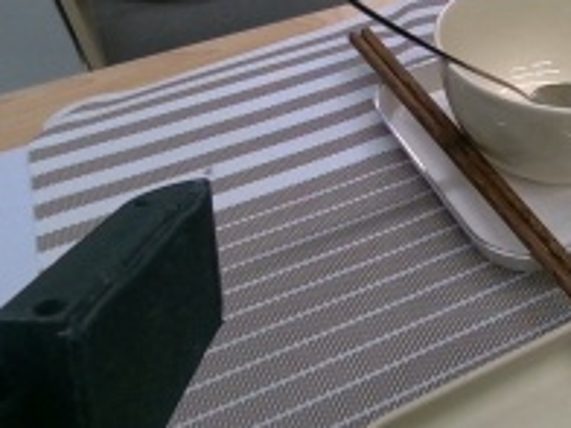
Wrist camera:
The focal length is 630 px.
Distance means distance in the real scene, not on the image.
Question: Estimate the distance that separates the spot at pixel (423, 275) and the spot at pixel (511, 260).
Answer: Approximately 38 millimetres.

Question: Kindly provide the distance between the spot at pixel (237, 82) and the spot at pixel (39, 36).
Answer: Approximately 1102 millimetres.

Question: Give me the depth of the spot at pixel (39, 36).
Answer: Approximately 1357 millimetres.

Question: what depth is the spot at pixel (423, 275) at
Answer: Approximately 269 millimetres.

